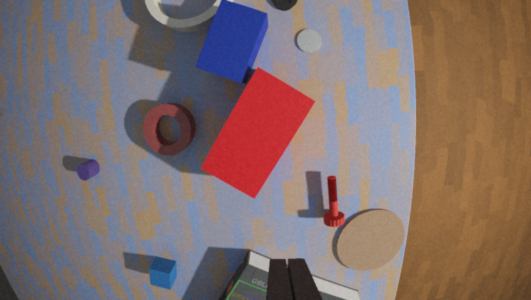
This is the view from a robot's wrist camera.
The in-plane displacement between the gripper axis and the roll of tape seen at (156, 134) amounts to 4.8 inches left and 0.8 inches up.
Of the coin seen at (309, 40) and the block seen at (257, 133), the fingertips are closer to the block.
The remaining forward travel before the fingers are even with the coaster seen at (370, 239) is 7.5 inches.
